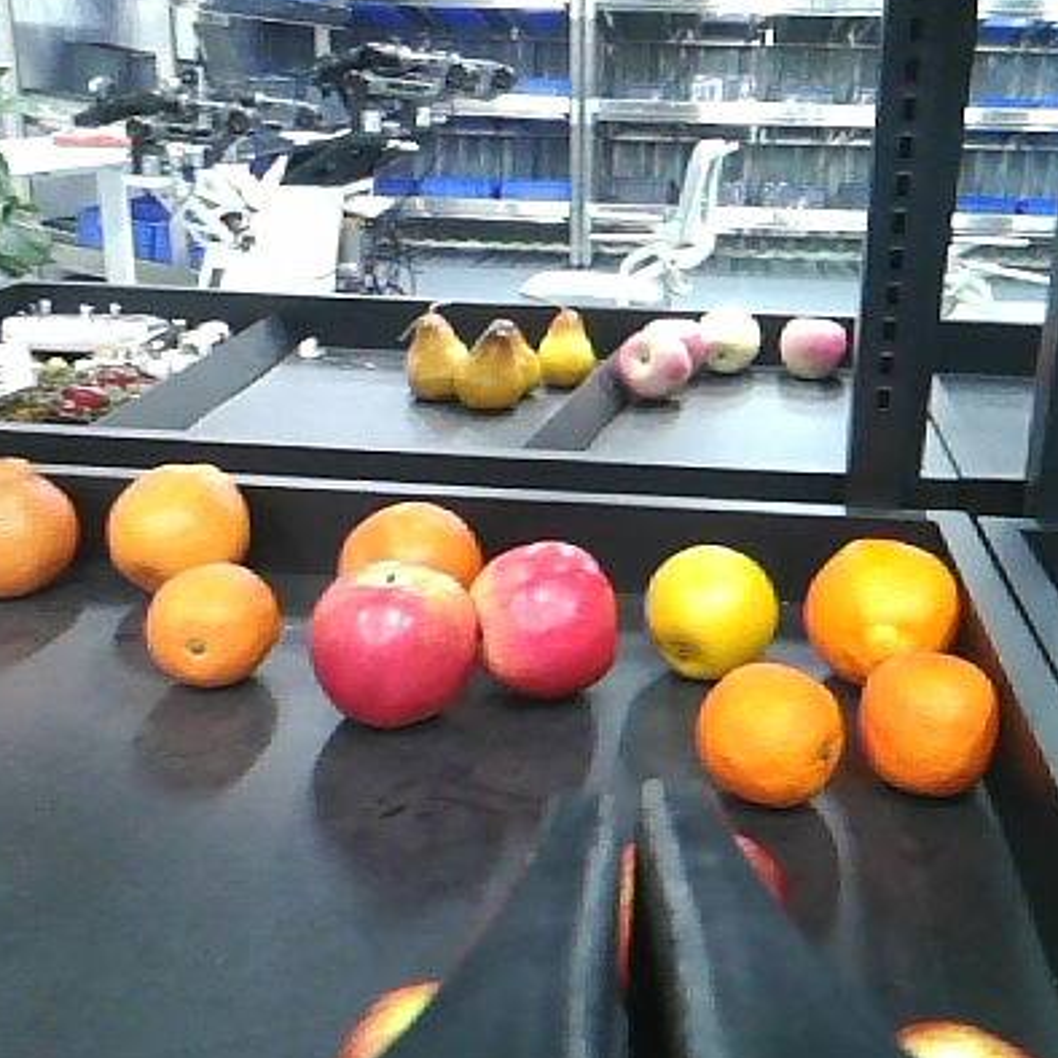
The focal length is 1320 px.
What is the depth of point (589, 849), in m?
0.107
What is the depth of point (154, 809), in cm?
67.0
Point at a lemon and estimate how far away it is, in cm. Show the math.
Position in the image: (707, 594)
Endpoints: (651, 638), (769, 579)
Size in the image = √((769 - 651)² + (638 - 579)²) = 132 px
True size ≈ 8.1 cm
Distance = focal length · true size / size in the image = 1320 · 8.1 / 132 = 81.0 cm
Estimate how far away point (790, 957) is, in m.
0.091
